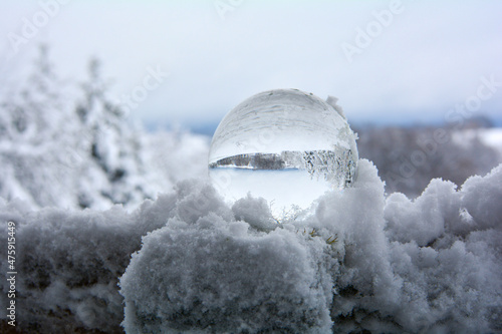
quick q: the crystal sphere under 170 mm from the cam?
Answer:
no
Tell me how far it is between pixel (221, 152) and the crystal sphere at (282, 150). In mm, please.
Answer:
About 37 mm apart.
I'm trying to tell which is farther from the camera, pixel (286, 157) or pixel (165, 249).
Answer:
Pixel (286, 157) is the more distant one.
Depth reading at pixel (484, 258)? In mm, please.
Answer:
240 mm, roughly.
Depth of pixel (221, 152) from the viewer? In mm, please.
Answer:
Looks like 287 mm.
